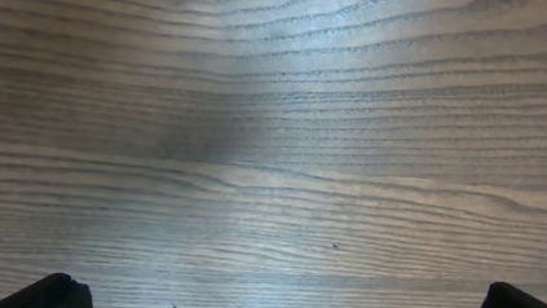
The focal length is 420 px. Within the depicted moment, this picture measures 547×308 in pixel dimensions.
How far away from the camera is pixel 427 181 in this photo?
0.27 meters

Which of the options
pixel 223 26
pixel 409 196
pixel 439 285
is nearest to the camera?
pixel 223 26

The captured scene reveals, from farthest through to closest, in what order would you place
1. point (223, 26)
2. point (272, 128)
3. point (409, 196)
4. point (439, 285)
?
point (439, 285), point (409, 196), point (272, 128), point (223, 26)

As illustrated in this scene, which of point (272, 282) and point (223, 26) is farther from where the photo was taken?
point (272, 282)

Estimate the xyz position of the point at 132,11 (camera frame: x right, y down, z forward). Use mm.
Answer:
(-71, -72, 213)

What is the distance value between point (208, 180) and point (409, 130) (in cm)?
12.5

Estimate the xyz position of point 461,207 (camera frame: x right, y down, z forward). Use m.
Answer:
(0.126, 0.036, 0.280)

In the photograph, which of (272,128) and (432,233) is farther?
(432,233)

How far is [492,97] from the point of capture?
0.26 meters

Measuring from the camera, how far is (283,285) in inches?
10.88

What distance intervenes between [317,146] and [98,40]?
0.433 ft

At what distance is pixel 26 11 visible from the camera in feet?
0.67

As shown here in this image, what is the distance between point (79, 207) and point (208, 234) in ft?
0.25

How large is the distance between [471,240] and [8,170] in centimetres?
29.2

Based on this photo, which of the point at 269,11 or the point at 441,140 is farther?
the point at 441,140

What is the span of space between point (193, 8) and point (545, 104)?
227 mm

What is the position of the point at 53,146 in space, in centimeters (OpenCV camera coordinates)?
(-11.8, -0.4, 22.7)

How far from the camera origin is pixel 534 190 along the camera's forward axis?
28.5cm

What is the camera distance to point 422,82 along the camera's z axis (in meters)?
0.25

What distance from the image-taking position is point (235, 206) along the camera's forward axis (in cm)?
25.4

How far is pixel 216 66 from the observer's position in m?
0.23

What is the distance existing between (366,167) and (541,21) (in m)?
0.14

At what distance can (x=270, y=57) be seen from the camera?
0.23 meters
